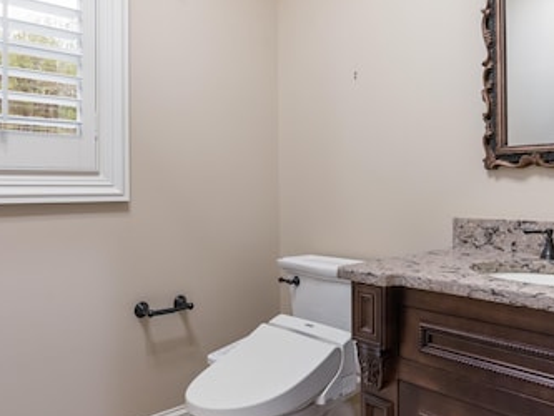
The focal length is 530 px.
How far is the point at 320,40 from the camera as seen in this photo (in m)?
2.15

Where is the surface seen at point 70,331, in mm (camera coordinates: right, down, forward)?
(-699, 417, 1821)

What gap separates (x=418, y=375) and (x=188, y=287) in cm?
112

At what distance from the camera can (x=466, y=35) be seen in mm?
1678

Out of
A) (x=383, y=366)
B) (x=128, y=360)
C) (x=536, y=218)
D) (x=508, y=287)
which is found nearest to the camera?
(x=508, y=287)

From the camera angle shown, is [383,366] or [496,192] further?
[496,192]

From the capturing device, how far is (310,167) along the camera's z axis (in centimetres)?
223

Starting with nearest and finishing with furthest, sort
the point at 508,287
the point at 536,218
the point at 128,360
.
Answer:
the point at 508,287, the point at 536,218, the point at 128,360

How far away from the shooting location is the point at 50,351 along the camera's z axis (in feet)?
5.84

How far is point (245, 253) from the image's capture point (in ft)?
7.54

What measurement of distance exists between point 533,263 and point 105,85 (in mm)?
1472

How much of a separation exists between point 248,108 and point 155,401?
123 cm

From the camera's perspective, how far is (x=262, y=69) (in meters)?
2.31

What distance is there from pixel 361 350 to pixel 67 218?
1.09m

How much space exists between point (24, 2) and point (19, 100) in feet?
1.03

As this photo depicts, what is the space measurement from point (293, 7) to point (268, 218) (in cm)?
94

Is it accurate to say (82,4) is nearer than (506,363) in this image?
No

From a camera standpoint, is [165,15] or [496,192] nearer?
[496,192]

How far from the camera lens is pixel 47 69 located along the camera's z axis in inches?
67.5

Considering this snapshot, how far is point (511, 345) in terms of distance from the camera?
41.4 inches

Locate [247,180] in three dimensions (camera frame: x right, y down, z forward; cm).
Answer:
(-13, -12, 228)

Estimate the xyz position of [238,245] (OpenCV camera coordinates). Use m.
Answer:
(-0.16, 0.16, 2.27)

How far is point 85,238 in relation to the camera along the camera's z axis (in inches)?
72.4
